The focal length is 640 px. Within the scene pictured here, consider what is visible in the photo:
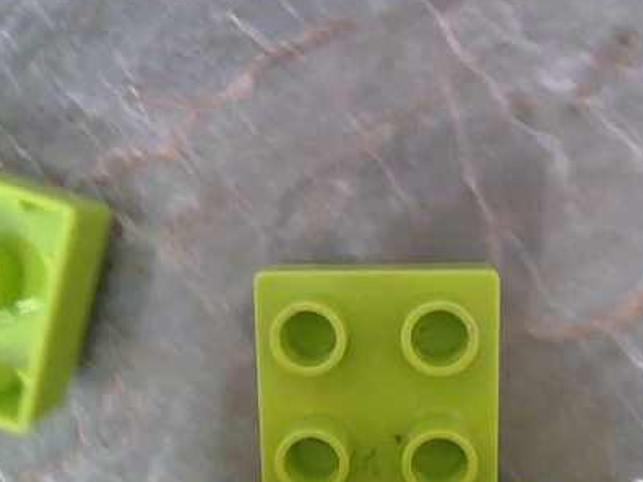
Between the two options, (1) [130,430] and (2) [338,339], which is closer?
(2) [338,339]

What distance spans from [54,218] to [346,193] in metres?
0.040

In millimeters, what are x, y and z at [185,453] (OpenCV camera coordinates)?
(-21, 33, 99)

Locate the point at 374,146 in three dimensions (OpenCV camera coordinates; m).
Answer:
(0.008, -0.013, 0.090)

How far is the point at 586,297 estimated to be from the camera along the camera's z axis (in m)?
0.086

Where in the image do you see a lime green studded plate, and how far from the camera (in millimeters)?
(377,404), 80 millimeters

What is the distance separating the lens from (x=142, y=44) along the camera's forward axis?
95 millimetres

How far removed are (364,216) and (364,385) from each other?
0.024m

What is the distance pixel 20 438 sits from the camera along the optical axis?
0.103 metres

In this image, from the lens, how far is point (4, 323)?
0.308 ft

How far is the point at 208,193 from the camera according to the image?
0.312 feet

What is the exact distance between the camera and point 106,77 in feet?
0.317

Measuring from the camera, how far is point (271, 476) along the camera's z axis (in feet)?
0.272

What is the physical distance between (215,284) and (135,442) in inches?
1.12

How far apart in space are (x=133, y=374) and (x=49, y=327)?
1.7 cm

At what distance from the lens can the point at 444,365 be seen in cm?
7.6
